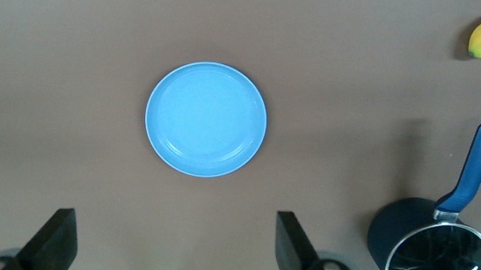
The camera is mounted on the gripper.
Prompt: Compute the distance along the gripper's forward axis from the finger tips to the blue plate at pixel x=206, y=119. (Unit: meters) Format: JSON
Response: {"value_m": 0.416}

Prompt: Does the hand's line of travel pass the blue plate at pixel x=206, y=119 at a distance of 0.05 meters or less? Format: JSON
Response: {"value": true}

